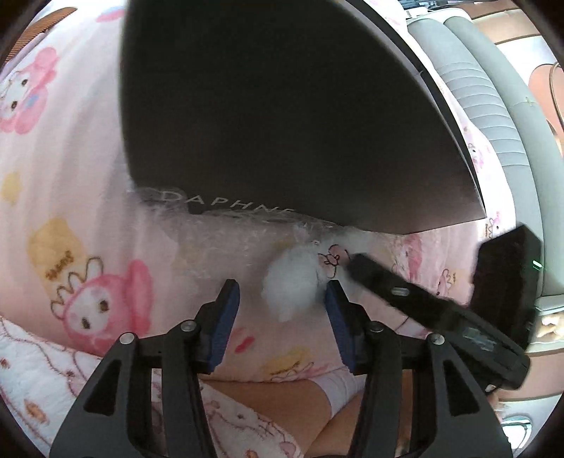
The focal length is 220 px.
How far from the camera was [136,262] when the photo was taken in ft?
0.432

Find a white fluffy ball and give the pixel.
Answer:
(293,278)

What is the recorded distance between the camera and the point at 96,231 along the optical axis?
0.121m

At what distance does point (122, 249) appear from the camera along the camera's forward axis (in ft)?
0.425

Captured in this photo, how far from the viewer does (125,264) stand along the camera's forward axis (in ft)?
0.424

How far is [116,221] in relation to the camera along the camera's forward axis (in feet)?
0.426

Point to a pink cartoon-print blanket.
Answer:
[70, 176]

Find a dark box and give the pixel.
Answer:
[282, 123]

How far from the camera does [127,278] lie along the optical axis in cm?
12.9
